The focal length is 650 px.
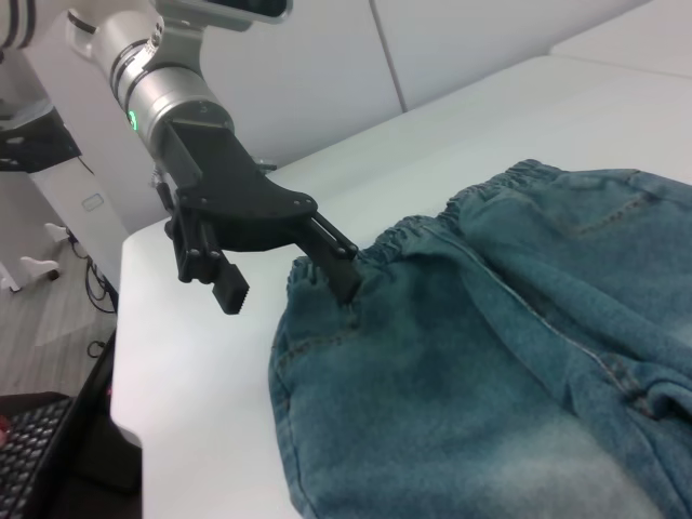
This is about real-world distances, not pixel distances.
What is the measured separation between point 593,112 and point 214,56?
42.4cm

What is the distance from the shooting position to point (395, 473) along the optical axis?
343mm

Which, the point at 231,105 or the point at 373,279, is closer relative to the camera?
the point at 373,279

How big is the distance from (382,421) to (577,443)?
10.8 cm

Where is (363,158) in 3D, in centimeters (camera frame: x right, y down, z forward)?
(1.2, -12.1, 77.0)

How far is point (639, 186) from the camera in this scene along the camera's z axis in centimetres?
48.9

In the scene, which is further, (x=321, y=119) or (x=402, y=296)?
(x=321, y=119)

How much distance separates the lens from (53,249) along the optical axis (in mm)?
3025

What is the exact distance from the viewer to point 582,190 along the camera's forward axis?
507mm

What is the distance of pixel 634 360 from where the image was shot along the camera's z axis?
0.339m

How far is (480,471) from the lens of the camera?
0.328m

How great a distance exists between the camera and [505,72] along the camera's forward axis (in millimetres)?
858

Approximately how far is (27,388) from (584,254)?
2.036m

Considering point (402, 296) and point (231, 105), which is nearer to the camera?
point (402, 296)

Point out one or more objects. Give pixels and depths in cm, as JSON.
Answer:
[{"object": "waist", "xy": [433, 227], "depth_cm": 51.4}]

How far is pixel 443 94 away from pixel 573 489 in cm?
65.5

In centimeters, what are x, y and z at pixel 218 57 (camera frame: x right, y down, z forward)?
(-15.7, -23.7, 76.9)

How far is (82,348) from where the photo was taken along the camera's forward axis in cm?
215.8
